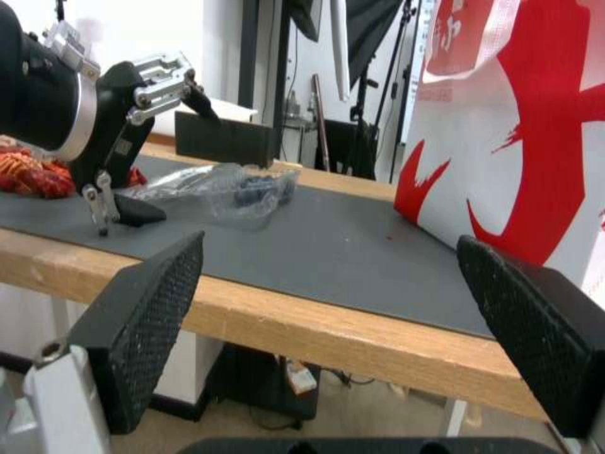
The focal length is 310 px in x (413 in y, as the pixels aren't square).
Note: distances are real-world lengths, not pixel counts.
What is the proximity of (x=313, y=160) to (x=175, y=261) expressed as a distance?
2.628 m

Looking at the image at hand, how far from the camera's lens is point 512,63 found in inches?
12.05

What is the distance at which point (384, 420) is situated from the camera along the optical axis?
1.241 m

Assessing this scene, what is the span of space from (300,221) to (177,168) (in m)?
0.317

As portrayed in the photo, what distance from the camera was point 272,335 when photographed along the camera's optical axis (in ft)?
0.728

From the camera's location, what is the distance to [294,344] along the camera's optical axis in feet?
0.723

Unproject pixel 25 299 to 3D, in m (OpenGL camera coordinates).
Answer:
(-1.028, -0.184, -1.120)

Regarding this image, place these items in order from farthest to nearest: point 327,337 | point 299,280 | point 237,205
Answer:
point 237,205, point 299,280, point 327,337

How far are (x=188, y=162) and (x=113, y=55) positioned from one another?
44.2 centimetres

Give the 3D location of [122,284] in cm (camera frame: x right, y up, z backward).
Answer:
(-5.1, -1.1, -8.6)

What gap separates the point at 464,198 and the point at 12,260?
0.453m

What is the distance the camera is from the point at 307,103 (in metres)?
2.772

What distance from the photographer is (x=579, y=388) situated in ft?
0.220

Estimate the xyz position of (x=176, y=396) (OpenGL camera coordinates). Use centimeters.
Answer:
(-46.7, -45.1, -112.1)

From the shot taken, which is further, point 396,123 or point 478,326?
point 396,123

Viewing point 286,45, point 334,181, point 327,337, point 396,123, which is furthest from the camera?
point 396,123

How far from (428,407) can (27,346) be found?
1631 millimetres

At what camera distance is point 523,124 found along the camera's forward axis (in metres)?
0.301

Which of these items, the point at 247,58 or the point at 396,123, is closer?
the point at 247,58

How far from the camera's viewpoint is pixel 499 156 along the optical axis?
325 millimetres

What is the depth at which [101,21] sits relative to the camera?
2.804 ft

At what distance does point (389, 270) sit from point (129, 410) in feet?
0.910

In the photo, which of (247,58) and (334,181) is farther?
(247,58)
